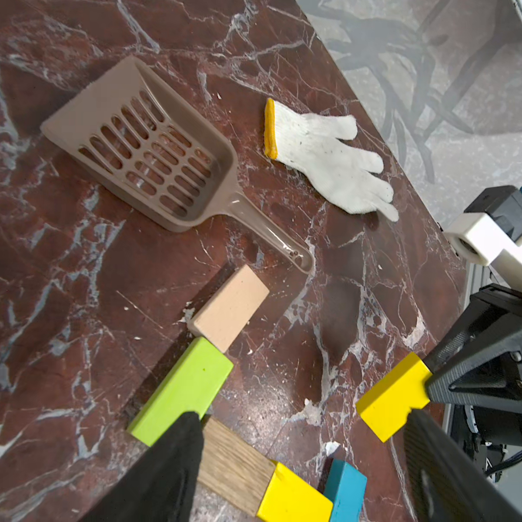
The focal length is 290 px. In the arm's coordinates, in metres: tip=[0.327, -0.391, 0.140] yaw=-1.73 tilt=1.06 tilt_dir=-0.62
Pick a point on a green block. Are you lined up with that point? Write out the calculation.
Green block: at (188, 390)
Where the gripper would land if it went straight down: (180, 415)
Error right in the image ≈ -0.002 m
Error up in the image ≈ 0.014 m
Image right, in the arm's axes = (cos(yaw), sin(yaw)) = (cos(-1.73), sin(-1.73)) = (-0.159, -0.987)
Image up, in the arm's axes = (-sin(yaw), cos(yaw)) = (0.987, -0.159)
Move = error right · image right + error up · image up = -0.002 · (-0.159, -0.987) + 0.014 · (0.987, -0.159) = (0.014, 0.000) m
Target = tip + move = (0.327, -0.391) + (0.014, 0.000) = (0.341, -0.391) m
Distance to move = √(0.014² + 0.000²) = 0.014 m
Lined up (within 0.02 m)? 0.014 < 0.02, so yes
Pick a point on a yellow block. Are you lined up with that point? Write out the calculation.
Yellow block: at (385, 405)
Where the gripper would land if it went straight down: (180, 415)
Error right in the image ≈ 0.129 m
Error up in the image ≈ 0.005 m
Image right, in the arm's axes = (cos(yaw), sin(yaw)) = (cos(-1.73), sin(-1.73)) = (-0.159, -0.987)
Image up, in the arm's axes = (-sin(yaw), cos(yaw)) = (0.987, -0.159)
Move = error right · image right + error up · image up = 0.129 · (-0.159, -0.987) + 0.005 · (0.987, -0.159) = (-0.016, -0.128) m
Target = tip + move = (0.327, -0.391) + (-0.016, -0.128) = (0.311, -0.519) m
Distance to move = √((-0.016)² + (-0.128)²) = 0.129 m
Lined up (within 0.02 m)? 0.129 ≥ 0.02, so no
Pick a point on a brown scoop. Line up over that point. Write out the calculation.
Brown scoop: at (141, 140)
Where the gripper would land if it went straight down: (180, 415)
Error right in the image ≈ -0.060 m
Error up in the image ≈ 0.172 m
Image right, in the arm's axes = (cos(yaw), sin(yaw)) = (cos(-1.73), sin(-1.73)) = (-0.159, -0.987)
Image up, in the arm's axes = (-sin(yaw), cos(yaw)) = (0.987, -0.159)
Move = error right · image right + error up · image up = -0.060 · (-0.159, -0.987) + 0.172 · (0.987, -0.159) = (0.179, 0.032) m
Target = tip + move = (0.327, -0.391) + (0.179, 0.032) = (0.506, -0.359) m
Distance to move = √(0.179² + 0.032²) = 0.182 m
Lined up before moving (within 0.02 m)? 0.182 ≥ 0.02, so no
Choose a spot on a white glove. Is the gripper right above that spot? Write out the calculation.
White glove: at (303, 144)
Where the gripper would land if it went straight down: (180, 415)
Error right in the image ≈ 0.088 m
Error up in the image ≈ 0.253 m
Image right, in the arm's axes = (cos(yaw), sin(yaw)) = (cos(-1.73), sin(-1.73)) = (-0.159, -0.987)
Image up, in the arm's axes = (-sin(yaw), cos(yaw)) = (0.987, -0.159)
Move = error right · image right + error up · image up = 0.088 · (-0.159, -0.987) + 0.253 · (0.987, -0.159) = (0.236, -0.127) m
Target = tip + move = (0.327, -0.391) + (0.236, -0.127) = (0.563, -0.518) m
Distance to move = √(0.236² + (-0.127)²) = 0.268 m
Lined up (within 0.02 m)? 0.268 ≥ 0.02, so no
